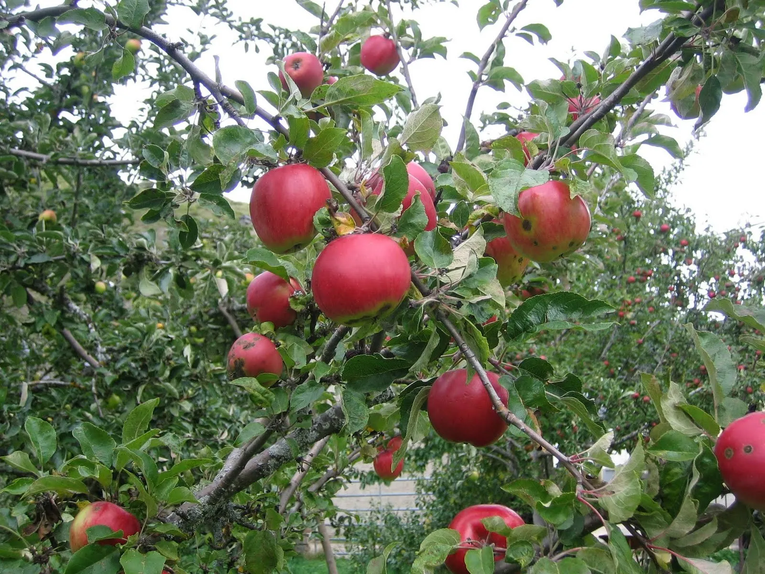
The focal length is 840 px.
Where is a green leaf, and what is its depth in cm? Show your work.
Pixel: (554, 314)
Edge pixels: (507, 322), (612, 307)
Size in pixels = sqrt((612 - 507)^2 + (322 - 307)^2) = 106 px
Actual size ≈ 8.0 cm
Depth = focal length * actual size / size in pixels = 840 * 8.0 / 106 = 63.4 cm
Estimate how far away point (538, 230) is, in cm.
68.8
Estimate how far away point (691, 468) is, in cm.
60.2
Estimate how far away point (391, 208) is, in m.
0.60
